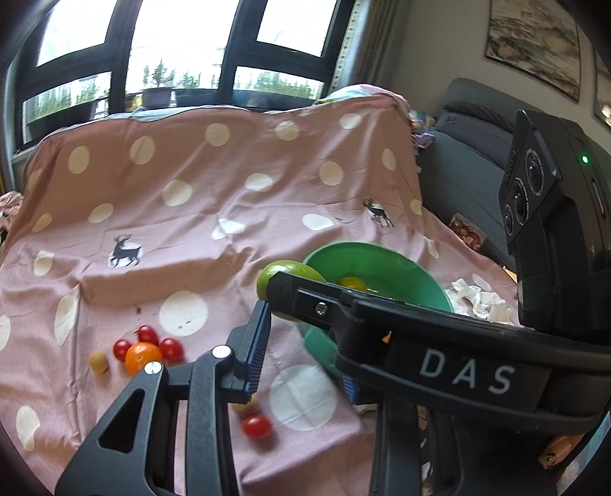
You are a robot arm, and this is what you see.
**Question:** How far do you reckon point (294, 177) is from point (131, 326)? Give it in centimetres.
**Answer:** 49.8 cm

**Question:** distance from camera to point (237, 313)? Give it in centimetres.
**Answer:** 27.7 cm

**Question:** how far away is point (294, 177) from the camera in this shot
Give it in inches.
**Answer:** 23.1 in

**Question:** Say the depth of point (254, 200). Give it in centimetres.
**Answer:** 50.6 cm

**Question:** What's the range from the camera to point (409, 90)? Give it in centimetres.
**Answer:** 104.2 cm

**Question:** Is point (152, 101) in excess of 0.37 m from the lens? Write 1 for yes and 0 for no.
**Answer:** 1

